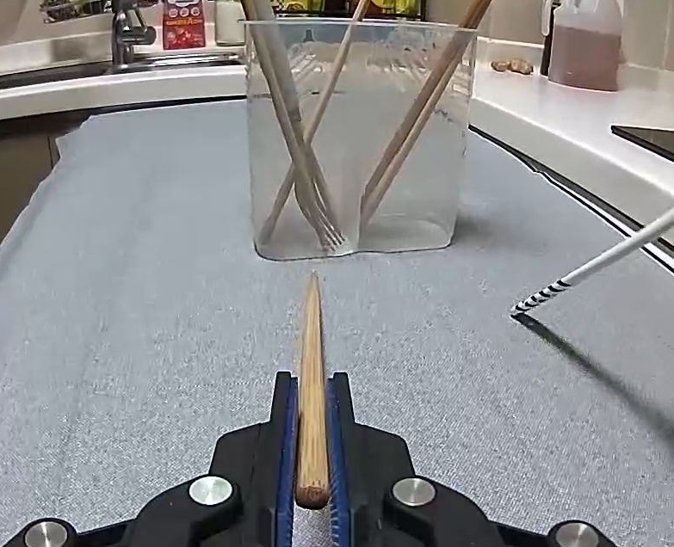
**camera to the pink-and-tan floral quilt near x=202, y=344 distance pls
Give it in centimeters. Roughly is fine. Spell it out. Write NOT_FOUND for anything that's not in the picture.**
NOT_FOUND

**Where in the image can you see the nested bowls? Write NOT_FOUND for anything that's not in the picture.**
NOT_FOUND

**Distance from camera: which is greater, pixel x=654, y=372 or pixel x=23, y=422?**
Pixel x=654, y=372.

**From where this photo was taken, how far away is the grey mat near x=141, y=298, in centimeters? Roughly is fine. Spell it out. Write NOT_FOUND for anything that's not in the picture.**
Thirty centimetres.

